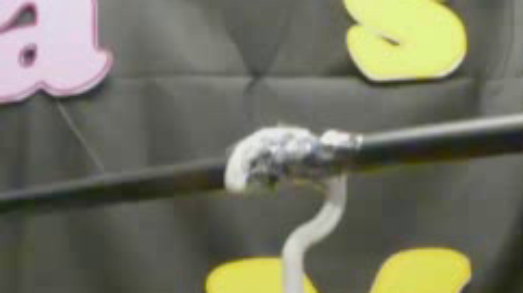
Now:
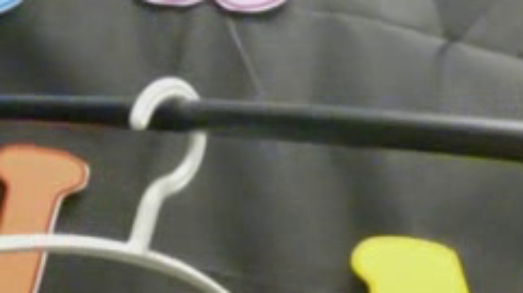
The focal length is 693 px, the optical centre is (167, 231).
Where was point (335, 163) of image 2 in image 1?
[173, 210]
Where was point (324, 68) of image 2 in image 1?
[148, 129]
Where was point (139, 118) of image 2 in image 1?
out of view
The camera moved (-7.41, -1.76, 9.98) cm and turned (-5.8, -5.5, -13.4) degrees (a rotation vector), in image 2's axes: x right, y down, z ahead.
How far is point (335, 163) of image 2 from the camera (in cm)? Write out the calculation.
Match in image 1: (173, 210)
Lens distortion: too large to triangulate
Estimated depth ≈ 70.0 cm
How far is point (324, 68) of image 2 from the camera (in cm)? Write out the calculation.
Match in image 1: (148, 129)
Lens distortion: too large to triangulate
Estimated depth ≈ 73.7 cm
